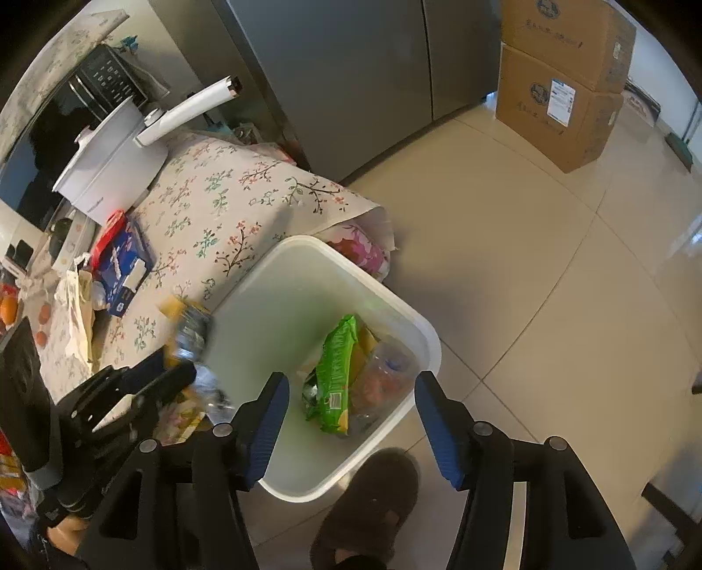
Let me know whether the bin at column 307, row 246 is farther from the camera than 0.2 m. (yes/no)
yes
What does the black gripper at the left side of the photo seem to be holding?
It seems to be holding a blurry yellow and silvery item.
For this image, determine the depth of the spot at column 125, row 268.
approximately 0.255 m
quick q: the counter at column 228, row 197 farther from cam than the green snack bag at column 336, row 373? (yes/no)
no
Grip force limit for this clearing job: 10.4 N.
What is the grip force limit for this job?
The grip force limit for this job is 10.4 N.
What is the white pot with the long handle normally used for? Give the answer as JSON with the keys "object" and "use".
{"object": "white pot", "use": "cooking food"}
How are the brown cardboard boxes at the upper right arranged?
Stacked, one on another
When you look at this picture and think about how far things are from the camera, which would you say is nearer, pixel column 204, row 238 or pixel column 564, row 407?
pixel column 204, row 238
